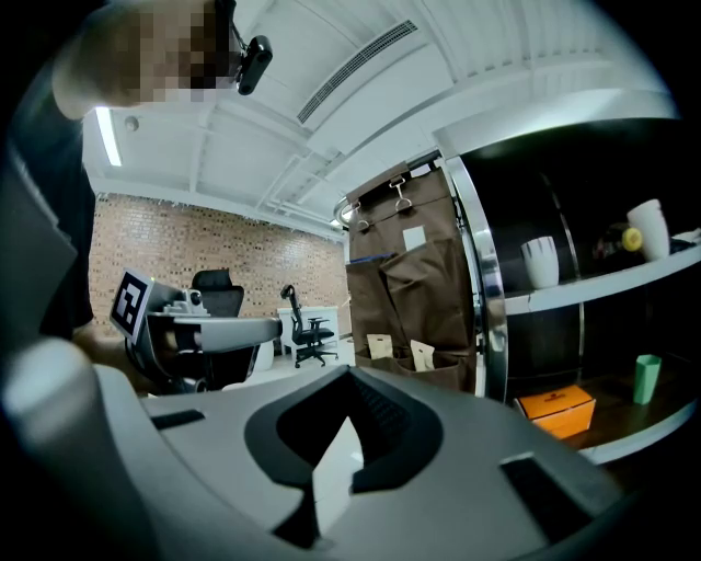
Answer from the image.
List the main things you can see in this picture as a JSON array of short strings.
["gripper", "brown hanging organizer with pockets", "shelves", "white cups or vases", "orange box", "green cup or vase", "office chairs", "brick wall", "ceiling vent", "ceiling light", "person's arm"]

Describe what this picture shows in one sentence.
A wide-angle view past a grey gripper shows a brown hanging organizer with pockets beside dark shelves holding a few items, with office chairs and a brick wall in the background.

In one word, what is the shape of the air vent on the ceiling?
Rectangular

At what distance from the camera does the organizer near column 422, row 286 appear?
0.23 m

